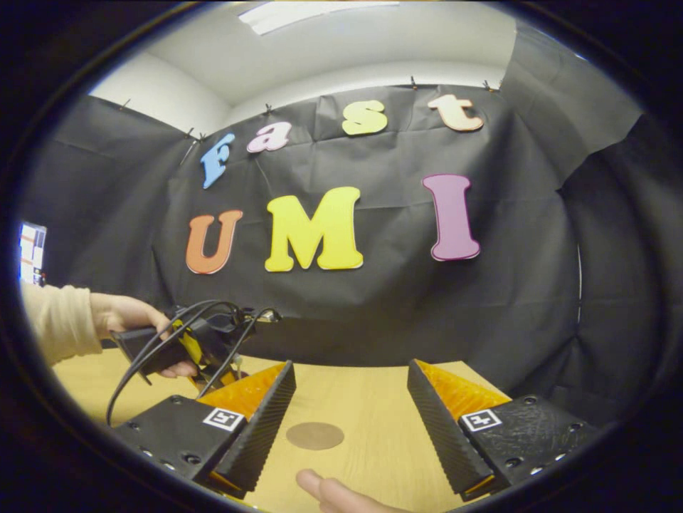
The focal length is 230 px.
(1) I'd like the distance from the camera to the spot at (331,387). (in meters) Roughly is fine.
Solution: ~0.49 meters
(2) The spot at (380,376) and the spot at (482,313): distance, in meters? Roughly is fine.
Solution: ~0.36 meters
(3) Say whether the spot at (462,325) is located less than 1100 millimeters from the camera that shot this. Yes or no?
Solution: yes
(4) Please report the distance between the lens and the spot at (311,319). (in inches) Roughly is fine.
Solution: ~28 inches
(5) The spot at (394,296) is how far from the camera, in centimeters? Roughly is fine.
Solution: ~66 centimeters
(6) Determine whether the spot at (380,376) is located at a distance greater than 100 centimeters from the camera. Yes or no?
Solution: no
